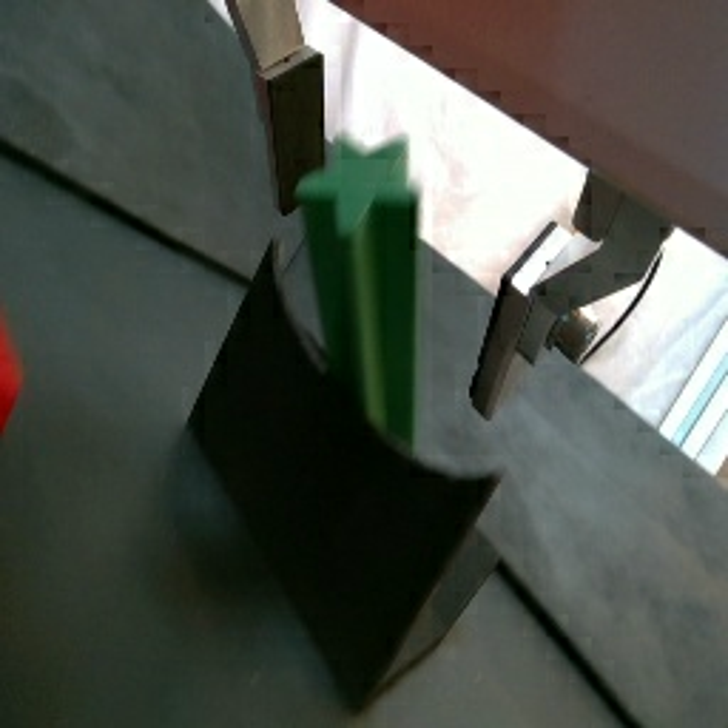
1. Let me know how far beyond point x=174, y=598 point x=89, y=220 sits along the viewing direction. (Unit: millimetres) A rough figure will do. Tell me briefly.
About 182 mm.
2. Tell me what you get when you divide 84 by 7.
12
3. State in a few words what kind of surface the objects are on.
A dark grey flat surface with a seam
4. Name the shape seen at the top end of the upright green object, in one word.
Star
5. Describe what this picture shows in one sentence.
A robot gripper's two fingers are near a green star-shaped block standing by a dark block with a curved top edge, with a bit of something red at the left edge.
